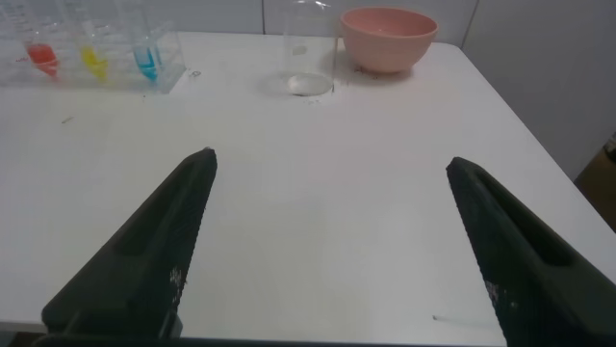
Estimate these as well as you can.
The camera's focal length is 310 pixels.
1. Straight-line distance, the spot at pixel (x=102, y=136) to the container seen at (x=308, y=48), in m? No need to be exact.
around 0.29 metres
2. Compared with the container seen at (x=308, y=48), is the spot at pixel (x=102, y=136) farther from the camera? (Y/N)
N
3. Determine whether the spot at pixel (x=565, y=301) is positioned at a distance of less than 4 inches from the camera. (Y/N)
Y
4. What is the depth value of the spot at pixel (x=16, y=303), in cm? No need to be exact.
around 22 centimetres
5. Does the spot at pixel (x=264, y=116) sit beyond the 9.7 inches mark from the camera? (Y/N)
Y
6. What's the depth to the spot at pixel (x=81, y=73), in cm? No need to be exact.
around 45 centimetres
